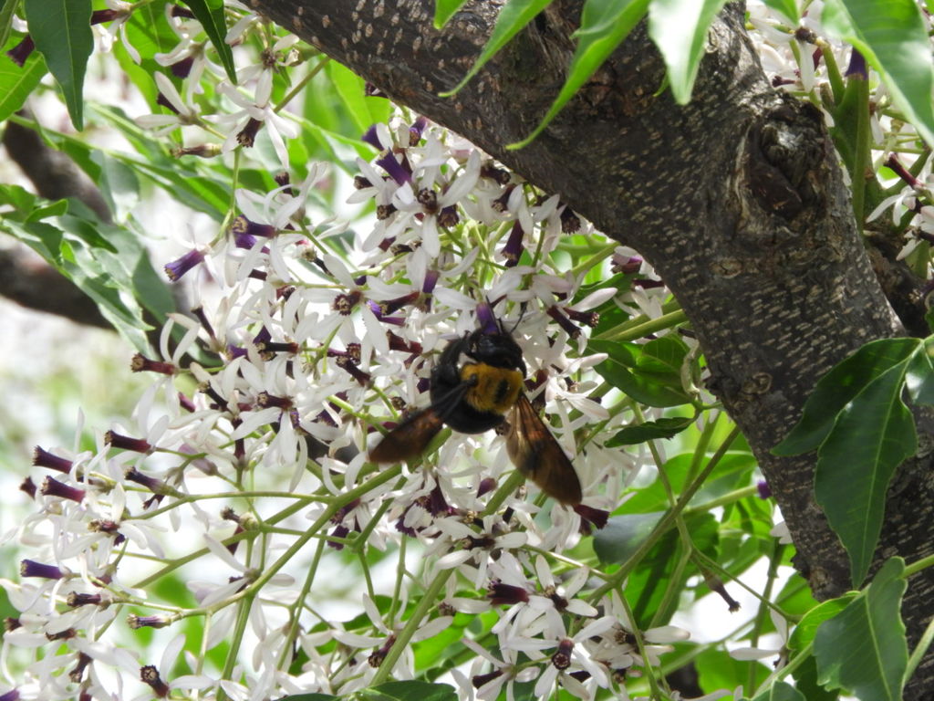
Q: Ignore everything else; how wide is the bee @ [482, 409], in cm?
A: 2.5 cm
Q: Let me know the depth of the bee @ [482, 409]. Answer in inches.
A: 10.7 in
